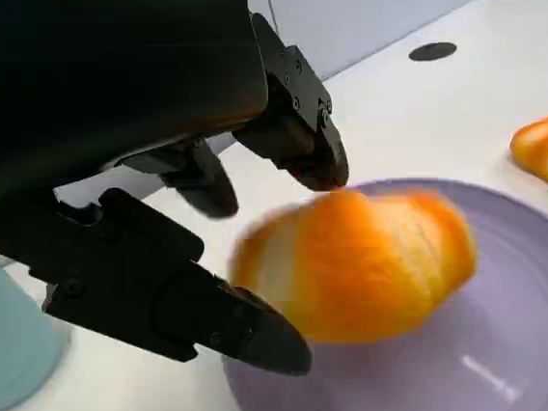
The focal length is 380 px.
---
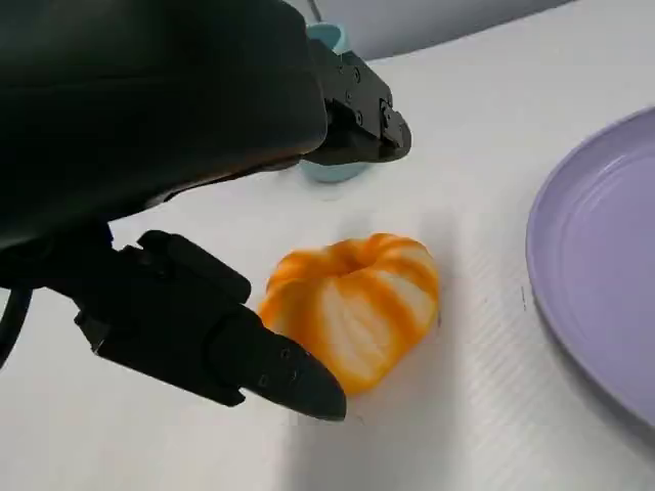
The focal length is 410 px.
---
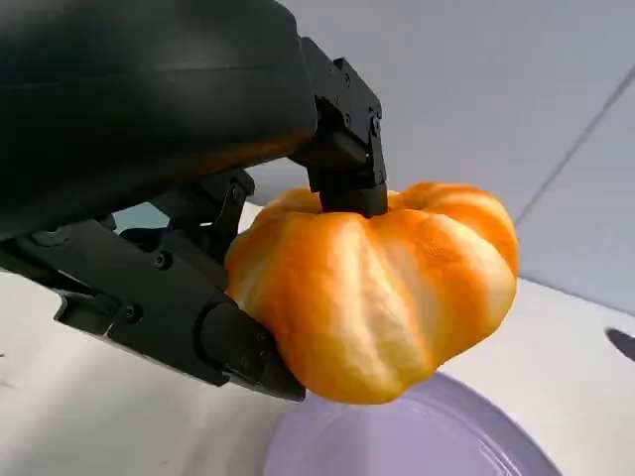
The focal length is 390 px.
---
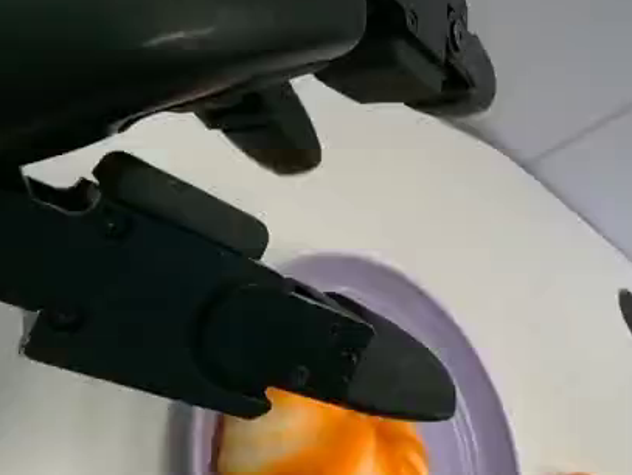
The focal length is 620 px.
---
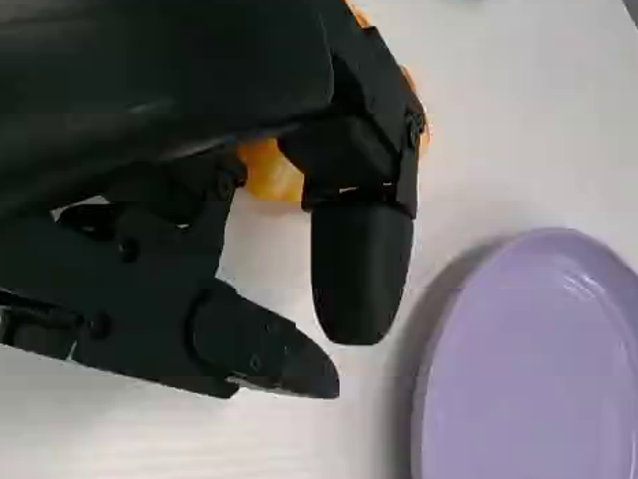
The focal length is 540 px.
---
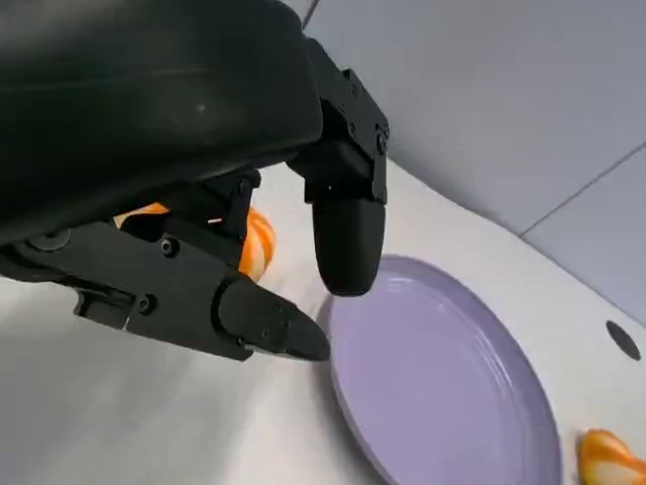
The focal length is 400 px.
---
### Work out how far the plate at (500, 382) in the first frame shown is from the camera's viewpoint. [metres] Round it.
0.18 m

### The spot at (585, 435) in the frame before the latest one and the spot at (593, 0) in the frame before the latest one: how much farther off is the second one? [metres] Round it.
0.08 m

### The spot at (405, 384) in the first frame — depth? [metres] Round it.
0.19 m

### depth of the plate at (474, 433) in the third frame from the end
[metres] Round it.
0.36 m

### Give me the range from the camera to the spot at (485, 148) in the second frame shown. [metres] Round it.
0.28 m

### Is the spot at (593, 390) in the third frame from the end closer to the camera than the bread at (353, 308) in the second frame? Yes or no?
no

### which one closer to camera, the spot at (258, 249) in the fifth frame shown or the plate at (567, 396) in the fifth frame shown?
the spot at (258, 249) in the fifth frame shown

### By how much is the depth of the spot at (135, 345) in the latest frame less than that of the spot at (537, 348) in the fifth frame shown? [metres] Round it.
0.07 m

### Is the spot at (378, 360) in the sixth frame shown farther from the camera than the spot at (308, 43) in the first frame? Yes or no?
no

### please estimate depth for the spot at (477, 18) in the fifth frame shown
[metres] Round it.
0.29 m

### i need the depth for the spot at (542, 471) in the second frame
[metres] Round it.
0.16 m

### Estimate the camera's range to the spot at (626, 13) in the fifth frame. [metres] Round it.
0.38 m

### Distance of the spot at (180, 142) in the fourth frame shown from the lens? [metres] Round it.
0.33 m

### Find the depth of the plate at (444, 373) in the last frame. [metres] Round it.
0.30 m

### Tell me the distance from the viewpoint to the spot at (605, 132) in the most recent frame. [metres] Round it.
0.45 m

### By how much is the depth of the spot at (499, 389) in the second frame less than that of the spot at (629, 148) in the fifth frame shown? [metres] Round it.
0.16 m

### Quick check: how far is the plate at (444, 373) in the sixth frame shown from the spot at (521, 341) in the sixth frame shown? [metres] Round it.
0.14 m

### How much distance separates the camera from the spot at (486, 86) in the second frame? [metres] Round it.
0.32 m

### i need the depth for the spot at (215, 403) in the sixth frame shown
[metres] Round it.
0.21 m

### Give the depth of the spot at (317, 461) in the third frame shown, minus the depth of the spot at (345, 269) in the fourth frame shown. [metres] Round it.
-0.12 m

